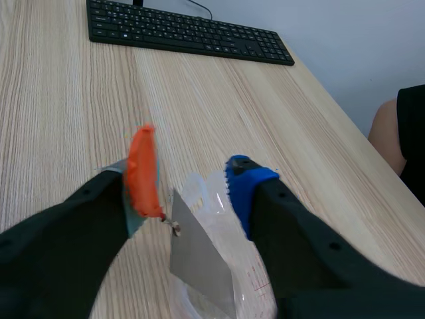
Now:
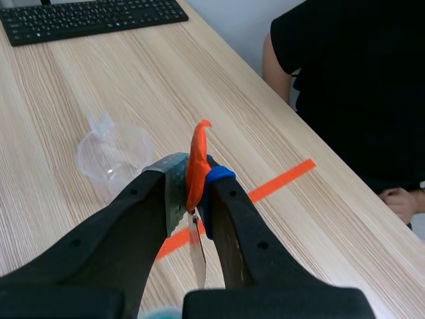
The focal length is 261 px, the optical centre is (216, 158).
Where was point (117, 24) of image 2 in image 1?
[217, 48]
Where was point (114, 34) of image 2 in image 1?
[211, 59]
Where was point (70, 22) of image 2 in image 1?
[165, 32]
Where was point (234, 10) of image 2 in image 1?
[339, 69]
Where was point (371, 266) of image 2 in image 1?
out of view
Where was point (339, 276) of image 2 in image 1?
out of view
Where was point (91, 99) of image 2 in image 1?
[174, 134]
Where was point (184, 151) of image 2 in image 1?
hidden
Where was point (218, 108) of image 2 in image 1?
[338, 191]
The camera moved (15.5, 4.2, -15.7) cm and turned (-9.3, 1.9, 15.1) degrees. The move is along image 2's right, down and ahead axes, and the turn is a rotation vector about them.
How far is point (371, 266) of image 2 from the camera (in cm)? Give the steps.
In image 1: out of view, so can't triangulate
Depth ≈ 39.4 cm
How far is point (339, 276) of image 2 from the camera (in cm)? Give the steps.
In image 1: out of view, so can't triangulate
Depth ≈ 37.7 cm
